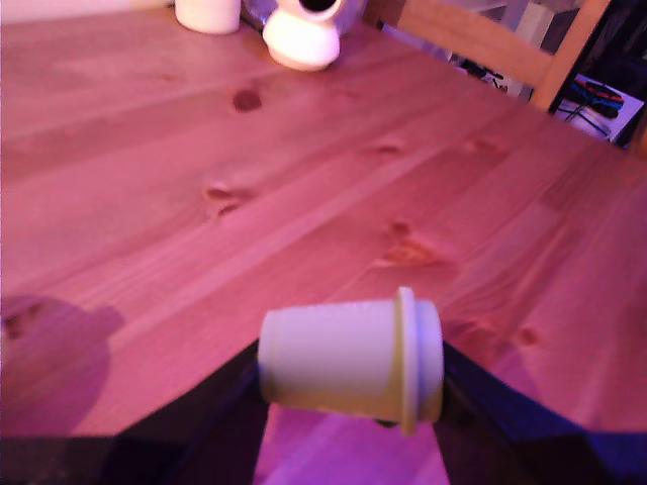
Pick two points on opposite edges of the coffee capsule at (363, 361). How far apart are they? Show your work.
Physical span ≈ 4.3 cm
Edge pixels: (258, 361), (443, 361)
Span in the image = 443 - 258 = 185 px
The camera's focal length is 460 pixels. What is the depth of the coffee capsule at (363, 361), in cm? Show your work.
Distance = focal length * physical span / span in the image = 460 * 4.3 / 185 = 10.7 cm
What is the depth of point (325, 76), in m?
0.49
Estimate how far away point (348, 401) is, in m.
0.10
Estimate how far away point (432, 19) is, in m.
0.64
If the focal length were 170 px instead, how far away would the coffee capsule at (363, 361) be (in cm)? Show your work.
Distance = focal length * physical span / span in the image = 170 * 4.3 / 185 = 4.0 cm
